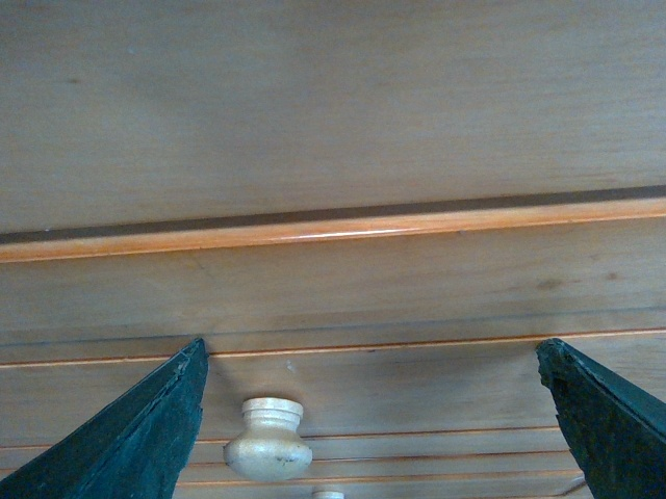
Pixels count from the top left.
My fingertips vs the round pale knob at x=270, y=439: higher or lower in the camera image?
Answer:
higher
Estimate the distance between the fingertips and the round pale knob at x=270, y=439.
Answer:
1.6 in
